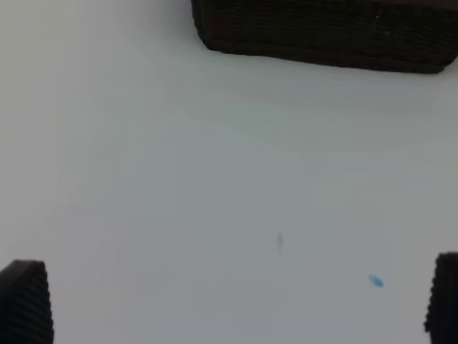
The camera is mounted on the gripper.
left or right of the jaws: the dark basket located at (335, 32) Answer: Right.
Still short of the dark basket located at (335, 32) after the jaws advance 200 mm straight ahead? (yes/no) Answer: Yes.
